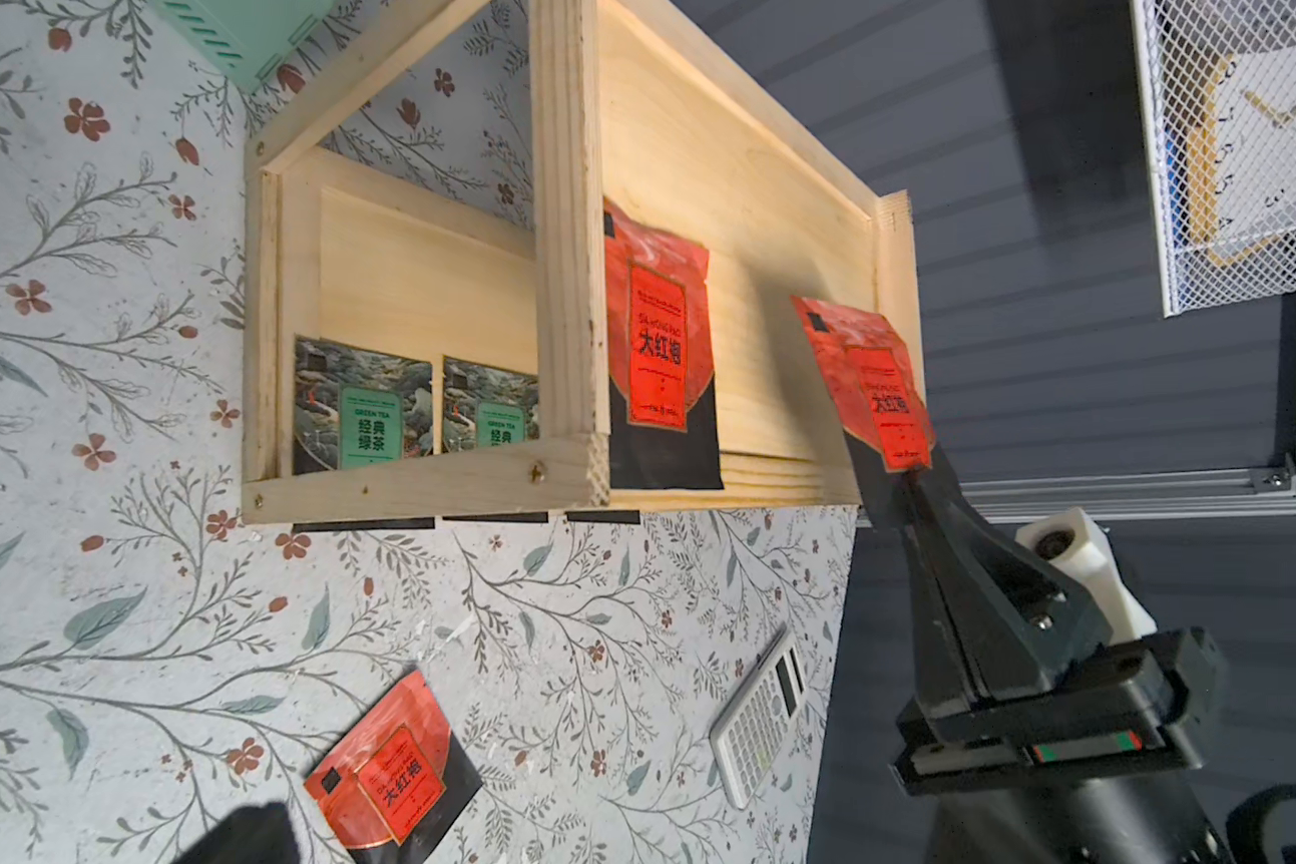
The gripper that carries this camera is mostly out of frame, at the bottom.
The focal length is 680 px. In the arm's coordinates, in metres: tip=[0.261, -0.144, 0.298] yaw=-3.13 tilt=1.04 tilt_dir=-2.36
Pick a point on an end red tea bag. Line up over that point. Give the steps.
End red tea bag: at (394, 785)
Going straight down, the gripper lands at: (64, 671)
Offset right in the picture ≈ 0.152 m
Offset up in the picture ≈ -0.070 m
Picture right, in the arm's axes = (cos(yaw), sin(yaw)) = (cos(-3.13), sin(-3.13)) = (-1.000, -0.012)
Picture up, in the arm's axes = (-sin(yaw), cos(yaw)) = (0.012, -1.000)
Move = offset right * picture right + offset up * picture up = 0.152 * (-1.000, -0.012) + (-0.070) * (0.012, -1.000) = (-0.153, 0.068) m
New position = tip + move = (0.261, -0.144) + (-0.153, 0.068) = (0.108, -0.076) m
Length of the move = sqrt((-0.153)^2 + 0.068^2) = 0.167 m
Lined up before the move (within 0.02 m)? 0.167 >= 0.02, so no
